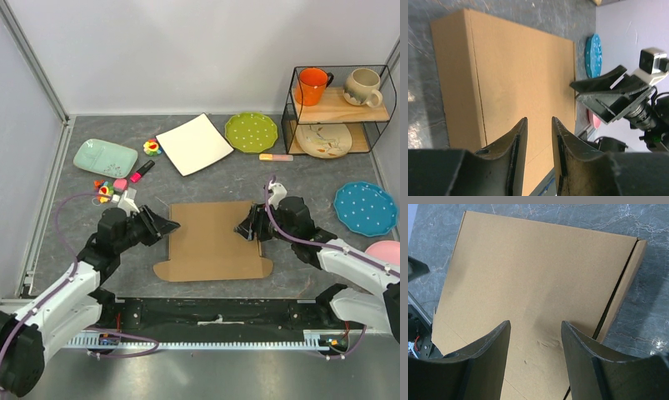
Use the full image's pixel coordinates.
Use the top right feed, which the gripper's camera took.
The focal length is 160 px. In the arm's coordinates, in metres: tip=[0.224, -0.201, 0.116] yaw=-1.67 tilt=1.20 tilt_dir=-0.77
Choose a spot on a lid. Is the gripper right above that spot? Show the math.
Lid: at (521, 77)
Where the gripper would land: (501, 114)
Offset right in the picture ≈ 0.036 m
Offset up in the picture ≈ 0.042 m
Picture right, in the arm's axes = (cos(yaw), sin(yaw)) = (cos(-1.67), sin(-1.67)) = (-0.099, -0.995)
Picture up, in the arm's axes = (-sin(yaw), cos(yaw)) = (0.995, -0.099)
Move = offset right * picture right + offset up * picture up = 0.036 * (-0.099, -0.995) + 0.042 * (0.995, -0.099) = (0.038, -0.040) m
Target = tip + move = (0.224, -0.201) + (0.038, -0.040) = (0.262, -0.241) m
Distance to move = sqrt(0.038^2 + (-0.040)^2) = 0.055 m
Lined up (within 0.02 m)? 0.055 >= 0.02, so no
